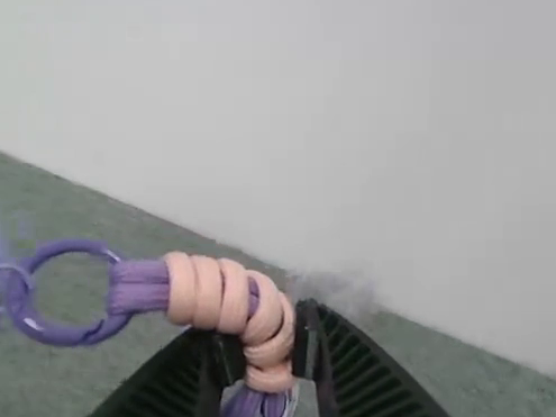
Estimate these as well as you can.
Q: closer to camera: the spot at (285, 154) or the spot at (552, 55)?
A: The spot at (552, 55).
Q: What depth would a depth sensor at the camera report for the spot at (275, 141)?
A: 16.9 inches.
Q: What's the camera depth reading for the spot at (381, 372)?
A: 3.9 inches.
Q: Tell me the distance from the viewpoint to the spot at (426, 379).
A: 16.7 inches.
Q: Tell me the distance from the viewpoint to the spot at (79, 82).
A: 16.7 inches.
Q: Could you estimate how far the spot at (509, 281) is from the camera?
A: 18.6 inches.
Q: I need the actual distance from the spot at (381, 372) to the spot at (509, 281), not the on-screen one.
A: 16.8 inches.
